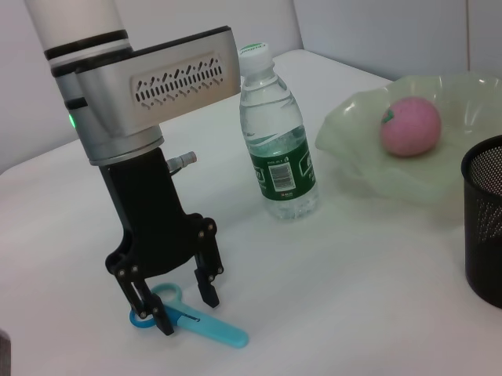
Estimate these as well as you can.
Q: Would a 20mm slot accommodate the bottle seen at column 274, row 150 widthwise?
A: No.
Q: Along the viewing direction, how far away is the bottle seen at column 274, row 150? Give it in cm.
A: 44.9cm.
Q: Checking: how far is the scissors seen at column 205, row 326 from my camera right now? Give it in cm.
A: 40.2cm.
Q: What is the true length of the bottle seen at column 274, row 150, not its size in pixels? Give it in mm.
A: 179mm.
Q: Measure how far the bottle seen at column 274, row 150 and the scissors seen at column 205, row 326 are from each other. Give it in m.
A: 0.171m.
